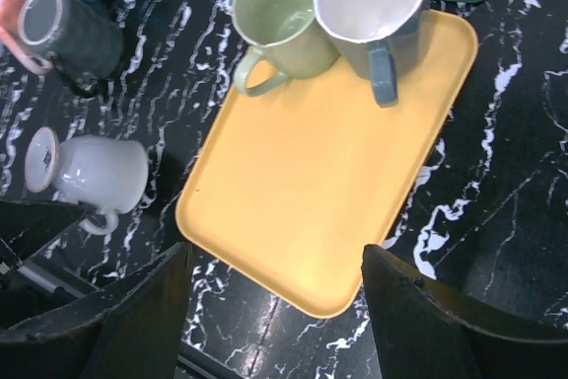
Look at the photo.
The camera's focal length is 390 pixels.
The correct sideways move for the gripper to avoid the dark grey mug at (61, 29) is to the right.
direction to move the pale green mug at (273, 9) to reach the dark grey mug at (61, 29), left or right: left
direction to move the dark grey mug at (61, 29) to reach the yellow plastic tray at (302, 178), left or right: right
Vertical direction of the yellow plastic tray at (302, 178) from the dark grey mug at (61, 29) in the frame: down
